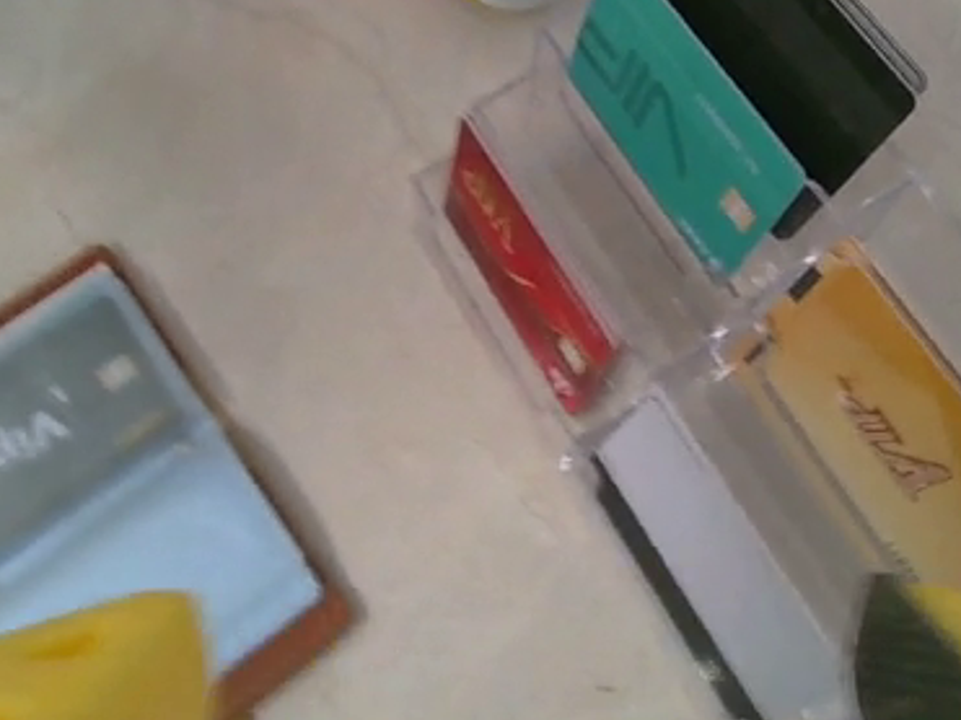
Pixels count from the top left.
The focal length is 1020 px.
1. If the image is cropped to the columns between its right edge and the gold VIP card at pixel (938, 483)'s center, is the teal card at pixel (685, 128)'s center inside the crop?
No.
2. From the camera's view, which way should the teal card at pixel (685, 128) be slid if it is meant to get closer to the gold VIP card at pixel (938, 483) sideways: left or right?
Right.
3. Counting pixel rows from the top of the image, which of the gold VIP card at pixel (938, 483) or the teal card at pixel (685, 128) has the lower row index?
The teal card.
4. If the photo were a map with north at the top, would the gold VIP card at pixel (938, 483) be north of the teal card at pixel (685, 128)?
No.
